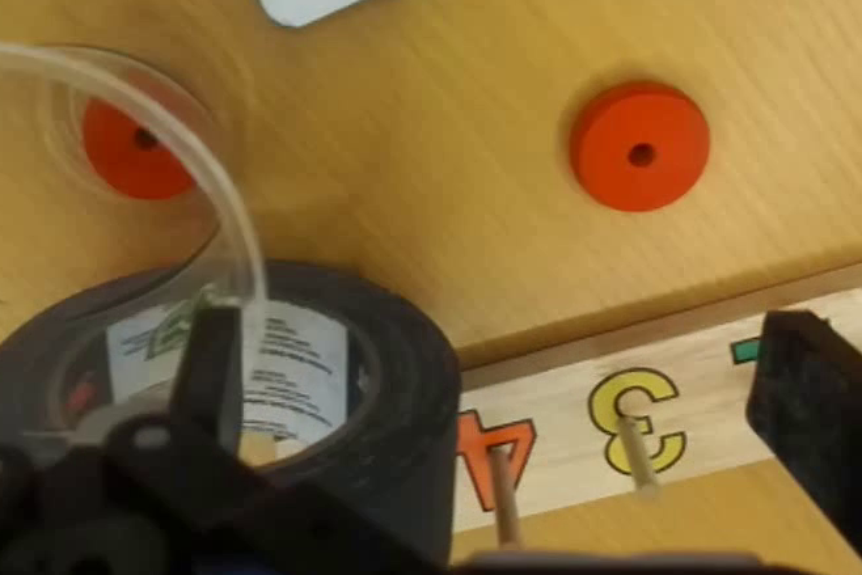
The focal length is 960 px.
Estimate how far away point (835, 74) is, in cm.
26.1
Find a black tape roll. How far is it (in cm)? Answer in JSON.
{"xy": [384, 461], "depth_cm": 20.9}
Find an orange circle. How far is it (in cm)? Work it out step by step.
Pixel: (127, 153)
Edge pixels: (82, 116), (173, 197)
Size in the image = sqrt((173 - 82)^2 + (197 - 116)^2) = 122 px
Physical size ≈ 3.4 cm
Depth = focal length * physical size / size in the image = 960 * 3.4 / 122 = 26.8 cm
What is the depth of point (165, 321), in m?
0.27
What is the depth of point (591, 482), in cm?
30.9
